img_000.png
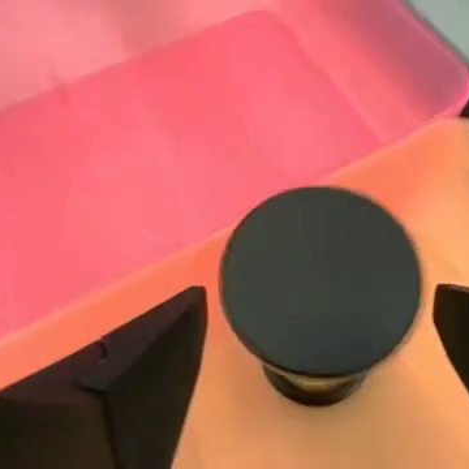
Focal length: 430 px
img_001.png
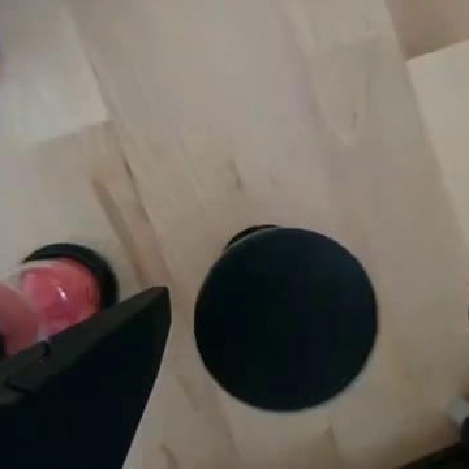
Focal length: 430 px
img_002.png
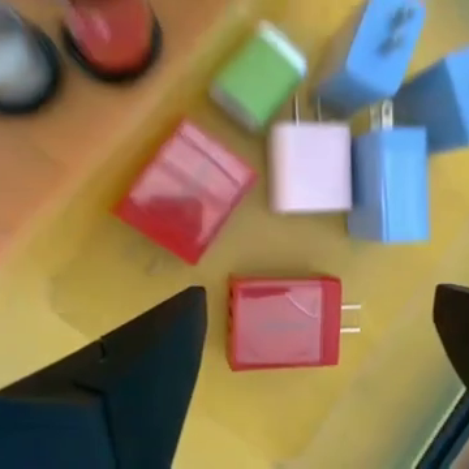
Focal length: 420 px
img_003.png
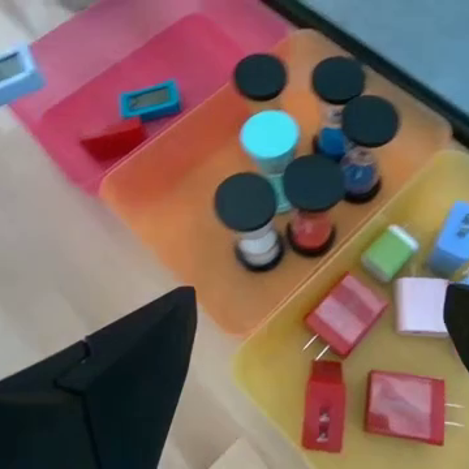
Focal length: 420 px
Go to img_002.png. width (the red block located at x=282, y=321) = 5.6cm
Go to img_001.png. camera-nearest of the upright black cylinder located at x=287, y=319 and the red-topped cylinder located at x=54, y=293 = the upright black cylinder
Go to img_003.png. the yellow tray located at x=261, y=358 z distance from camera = 35.6cm
